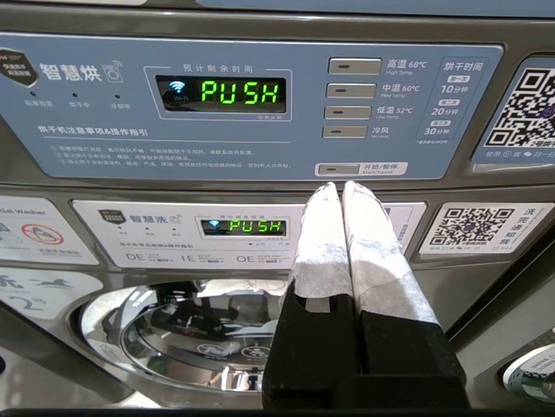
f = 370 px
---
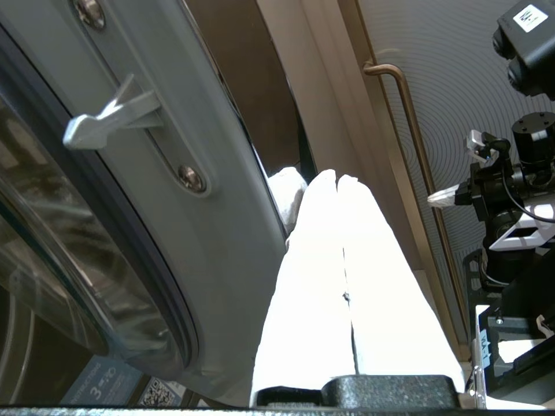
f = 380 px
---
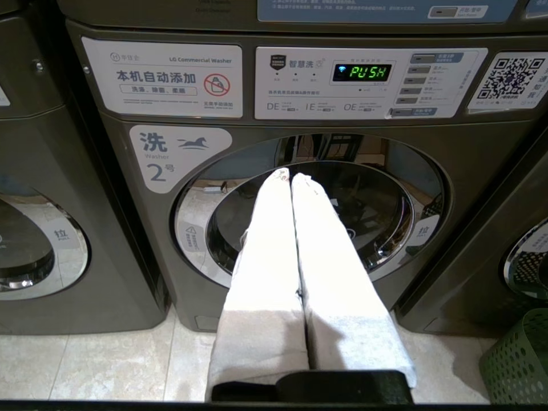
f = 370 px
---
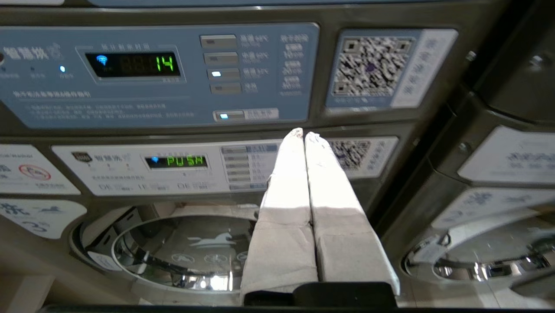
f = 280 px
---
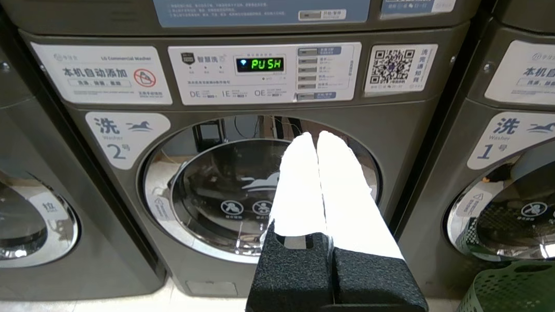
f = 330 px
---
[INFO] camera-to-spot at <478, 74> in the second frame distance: 76.7 centimetres
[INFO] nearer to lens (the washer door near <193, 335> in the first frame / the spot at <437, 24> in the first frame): the spot at <437, 24> in the first frame
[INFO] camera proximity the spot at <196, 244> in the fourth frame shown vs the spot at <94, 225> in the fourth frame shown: the spot at <94, 225> in the fourth frame shown
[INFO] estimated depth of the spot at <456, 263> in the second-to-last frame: 77.1 centimetres
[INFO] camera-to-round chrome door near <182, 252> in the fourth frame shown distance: 62.5 centimetres
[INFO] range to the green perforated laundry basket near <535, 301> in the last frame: 105.6 centimetres
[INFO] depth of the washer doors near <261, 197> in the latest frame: 77.2 centimetres
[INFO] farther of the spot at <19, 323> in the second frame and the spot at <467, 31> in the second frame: the spot at <467, 31> in the second frame
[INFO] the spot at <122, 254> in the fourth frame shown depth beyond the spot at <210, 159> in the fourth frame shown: 27.9 centimetres
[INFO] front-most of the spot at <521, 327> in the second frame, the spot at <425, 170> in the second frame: the spot at <521, 327> in the second frame
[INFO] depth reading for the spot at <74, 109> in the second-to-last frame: 26.5 centimetres
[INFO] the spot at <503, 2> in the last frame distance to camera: 46.5 centimetres
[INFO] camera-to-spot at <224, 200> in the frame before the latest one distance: 41.6 centimetres
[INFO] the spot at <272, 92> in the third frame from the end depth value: 48.1 centimetres
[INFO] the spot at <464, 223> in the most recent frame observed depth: 80.0 centimetres
